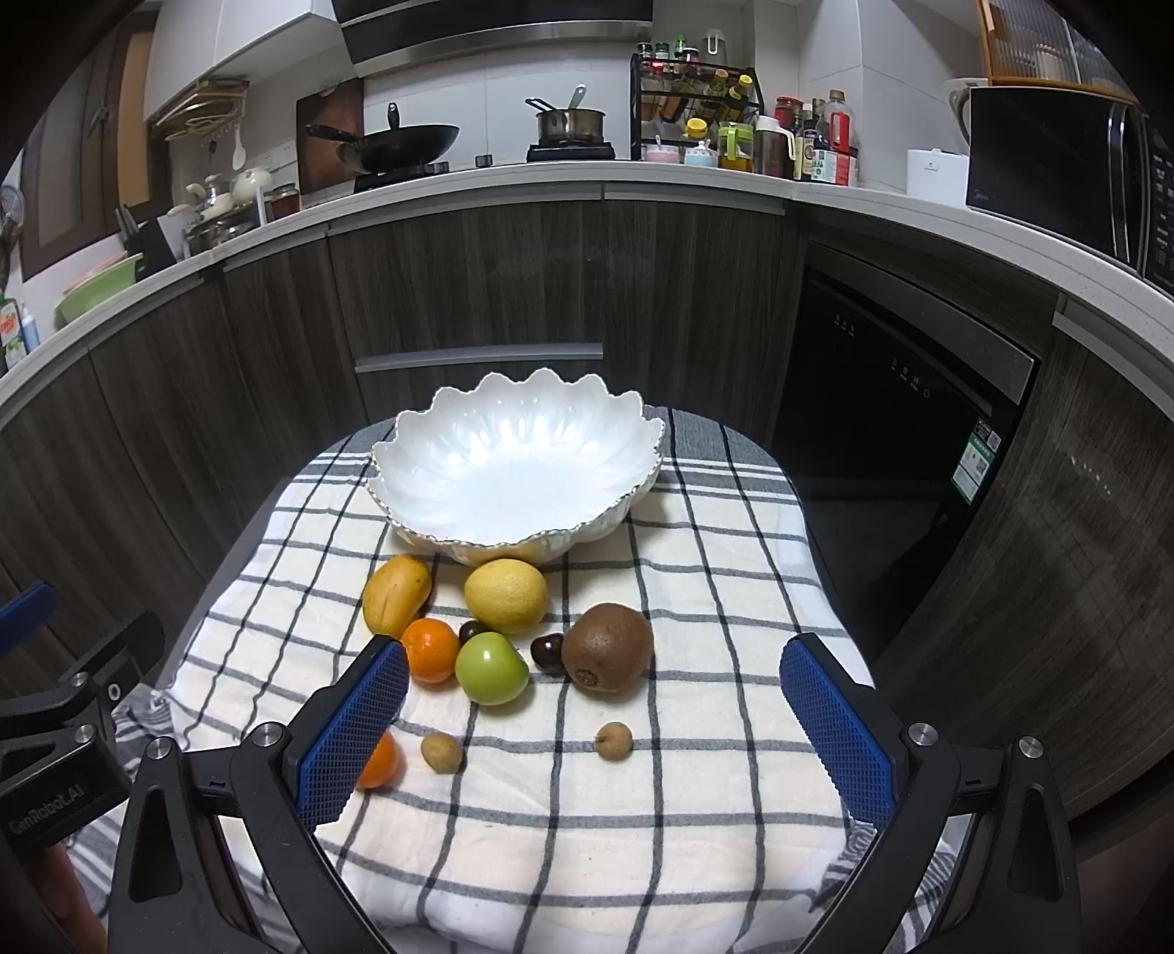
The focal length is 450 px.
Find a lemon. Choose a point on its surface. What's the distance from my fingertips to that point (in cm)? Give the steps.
Where the fingertips would meet: at (598, 630), depth ≈ 12.9 cm
Lemon: at (503, 591), depth ≈ 30.2 cm
Ahead = object depth - fingertip depth = 30.2 - 12.9 = 17.3 cm
Right of the fingertips ≈ -6.3 cm
Down from the fingertips ≈ 2.2 cm
Distance = sqrt(ahead^2 + right^2 + down^2) = sqrt(17.3^2 + (-6.3)^2 + 2.2^2) = 18.5 cm
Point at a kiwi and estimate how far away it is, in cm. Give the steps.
Pixel: (609, 641)
Edges: (576, 683), (641, 614)
Size in the image = sqrt((641 - 576)^2 + (683 - 614)^2) = 95 px
Real size ≈ 6.1 cm
Depth = focal length * real size / size in the image = 450 * 6.1 / 95 = 28.9 cm
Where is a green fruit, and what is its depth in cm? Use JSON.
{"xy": [491, 671], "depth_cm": 26.1}
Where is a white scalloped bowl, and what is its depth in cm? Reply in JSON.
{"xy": [532, 468], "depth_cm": 47.9}
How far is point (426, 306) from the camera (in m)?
0.84
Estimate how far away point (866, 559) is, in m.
0.60
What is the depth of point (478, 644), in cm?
27.0
